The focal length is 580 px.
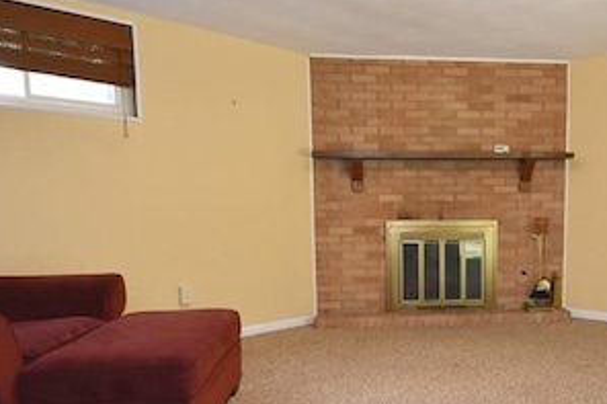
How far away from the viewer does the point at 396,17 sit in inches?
142

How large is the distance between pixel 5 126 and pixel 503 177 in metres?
3.25

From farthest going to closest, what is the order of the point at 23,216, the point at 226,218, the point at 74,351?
the point at 226,218 → the point at 23,216 → the point at 74,351

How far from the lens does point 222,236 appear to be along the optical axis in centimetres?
429

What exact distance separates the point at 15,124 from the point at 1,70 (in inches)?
11.1

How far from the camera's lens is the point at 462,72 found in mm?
4496

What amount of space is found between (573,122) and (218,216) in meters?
2.82

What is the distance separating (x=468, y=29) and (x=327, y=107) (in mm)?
1302

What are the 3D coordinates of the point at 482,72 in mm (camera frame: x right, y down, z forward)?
(1429, -1021, 4480)

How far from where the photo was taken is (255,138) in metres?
4.43

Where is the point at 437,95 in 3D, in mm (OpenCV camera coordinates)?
(1073, -833, 4518)

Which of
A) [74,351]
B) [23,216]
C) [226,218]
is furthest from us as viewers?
[226,218]

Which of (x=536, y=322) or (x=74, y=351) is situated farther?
(x=536, y=322)

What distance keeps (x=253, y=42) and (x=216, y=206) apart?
118cm

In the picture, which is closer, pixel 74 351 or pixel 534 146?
pixel 74 351

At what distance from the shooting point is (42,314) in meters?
3.15

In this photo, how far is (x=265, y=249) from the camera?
4.46m

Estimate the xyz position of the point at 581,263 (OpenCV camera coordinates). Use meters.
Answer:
(2.24, 0.49, 4.30)

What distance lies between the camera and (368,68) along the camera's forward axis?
4583 mm

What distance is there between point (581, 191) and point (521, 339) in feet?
4.60

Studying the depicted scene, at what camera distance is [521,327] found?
4067mm

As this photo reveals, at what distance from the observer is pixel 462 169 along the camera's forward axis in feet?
14.8
